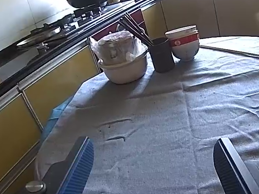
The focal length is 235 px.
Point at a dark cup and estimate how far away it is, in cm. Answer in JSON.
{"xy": [162, 53], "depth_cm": 80.7}
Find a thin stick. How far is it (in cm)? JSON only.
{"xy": [256, 55], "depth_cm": 73.5}
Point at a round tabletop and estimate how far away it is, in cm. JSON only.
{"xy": [224, 113], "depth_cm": 52.4}
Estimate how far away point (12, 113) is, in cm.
67.0
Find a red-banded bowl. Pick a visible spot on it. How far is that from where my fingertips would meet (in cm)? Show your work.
Where the fingertips would meet: at (153, 142), depth ≈ 12.9 cm
Red-banded bowl: at (184, 43), depth ≈ 80.0 cm
Ahead = object depth - fingertip depth = 80.0 - 12.9 = 67.1 cm
Right of the fingertips ≈ 11.4 cm
Down from the fingertips ≈ -15.6 cm
Total distance = sqrt(ahead^2 + right^2 + down^2) = sqrt(67.1^2 + 11.4^2 + (-15.6)^2) = 69.8 cm
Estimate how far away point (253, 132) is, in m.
0.438
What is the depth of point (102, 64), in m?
0.795
